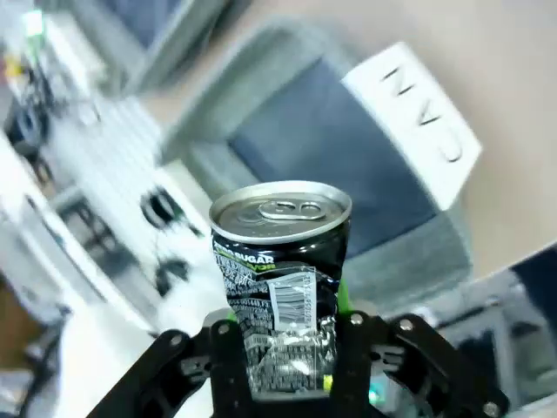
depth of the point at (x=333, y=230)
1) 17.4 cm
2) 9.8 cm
2
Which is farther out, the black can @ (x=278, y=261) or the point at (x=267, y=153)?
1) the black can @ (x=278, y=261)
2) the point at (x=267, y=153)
2
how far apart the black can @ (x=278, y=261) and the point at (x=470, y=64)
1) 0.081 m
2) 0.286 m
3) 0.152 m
2
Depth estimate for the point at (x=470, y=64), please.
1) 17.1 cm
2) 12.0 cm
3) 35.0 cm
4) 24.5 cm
4
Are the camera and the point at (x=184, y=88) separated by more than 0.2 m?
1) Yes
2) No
1
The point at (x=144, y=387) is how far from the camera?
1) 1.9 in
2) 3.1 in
2
